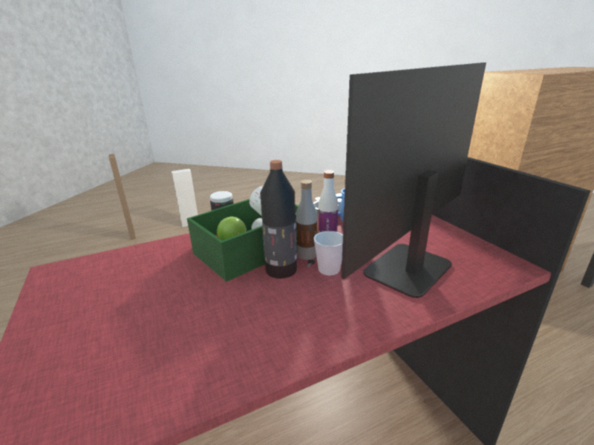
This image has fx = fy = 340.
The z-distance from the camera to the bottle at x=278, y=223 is 0.854 m.
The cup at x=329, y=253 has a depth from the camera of 0.893 m.
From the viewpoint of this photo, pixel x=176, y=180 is 2.783 m away.
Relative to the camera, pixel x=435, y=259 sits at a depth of 0.978 m.
